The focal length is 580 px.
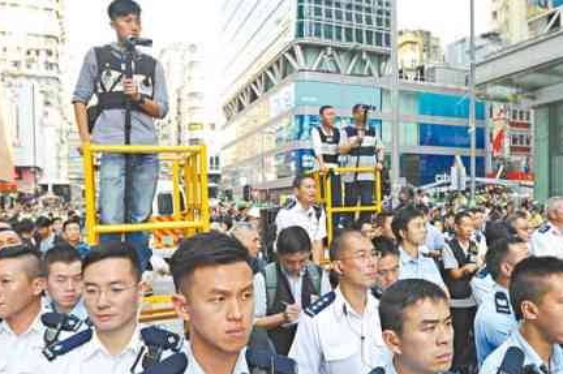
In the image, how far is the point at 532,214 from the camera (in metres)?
17.4

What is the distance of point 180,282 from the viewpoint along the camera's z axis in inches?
102

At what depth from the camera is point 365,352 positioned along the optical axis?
408 cm

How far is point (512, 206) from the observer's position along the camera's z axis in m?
23.7

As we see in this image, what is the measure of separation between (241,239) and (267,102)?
65.5 m

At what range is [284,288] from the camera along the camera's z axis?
212 inches

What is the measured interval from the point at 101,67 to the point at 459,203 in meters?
17.4

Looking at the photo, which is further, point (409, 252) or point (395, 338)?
point (409, 252)

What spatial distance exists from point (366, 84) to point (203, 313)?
63.3 meters

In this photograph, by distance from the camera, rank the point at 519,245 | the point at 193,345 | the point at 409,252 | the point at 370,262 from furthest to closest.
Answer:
1. the point at 409,252
2. the point at 519,245
3. the point at 370,262
4. the point at 193,345

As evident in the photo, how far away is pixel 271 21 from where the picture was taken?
7475 cm

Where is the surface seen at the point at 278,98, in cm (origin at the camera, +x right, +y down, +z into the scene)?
(-19, -1001, 6722)

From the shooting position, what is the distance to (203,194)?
579 cm

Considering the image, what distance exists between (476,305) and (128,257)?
4.66 metres

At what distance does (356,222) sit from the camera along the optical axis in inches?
325

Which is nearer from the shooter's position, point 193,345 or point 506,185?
point 193,345

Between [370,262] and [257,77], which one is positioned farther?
[257,77]

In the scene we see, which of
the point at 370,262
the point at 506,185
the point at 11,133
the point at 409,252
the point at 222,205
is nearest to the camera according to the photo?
the point at 370,262

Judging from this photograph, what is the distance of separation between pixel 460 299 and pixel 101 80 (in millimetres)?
4932

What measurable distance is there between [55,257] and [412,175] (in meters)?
19.6

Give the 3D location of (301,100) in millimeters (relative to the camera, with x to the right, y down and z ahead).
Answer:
(2226, -8751, 60257)

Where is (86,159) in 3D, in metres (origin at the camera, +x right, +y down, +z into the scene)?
(-1.75, -0.24, 5.51)

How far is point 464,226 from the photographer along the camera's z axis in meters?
8.47
